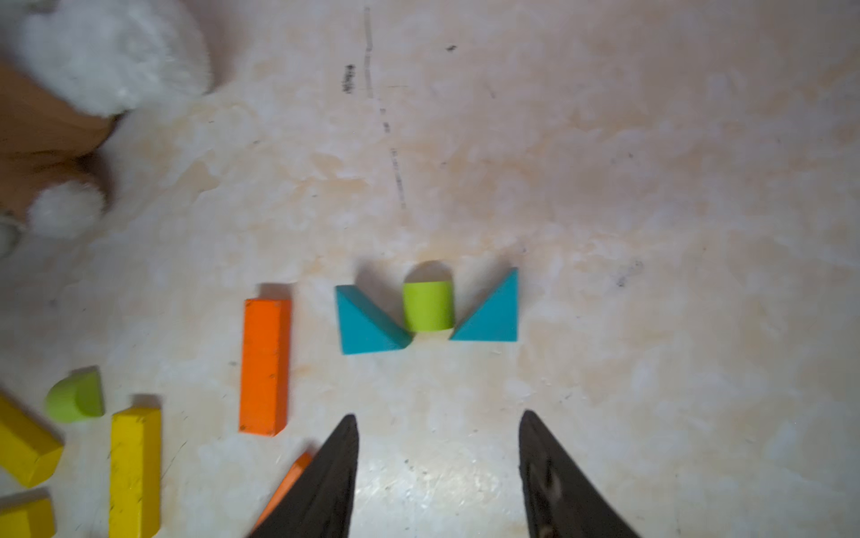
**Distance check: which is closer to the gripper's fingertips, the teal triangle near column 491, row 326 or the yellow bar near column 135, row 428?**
the teal triangle

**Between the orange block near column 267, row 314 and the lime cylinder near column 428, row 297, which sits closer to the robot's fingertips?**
the lime cylinder

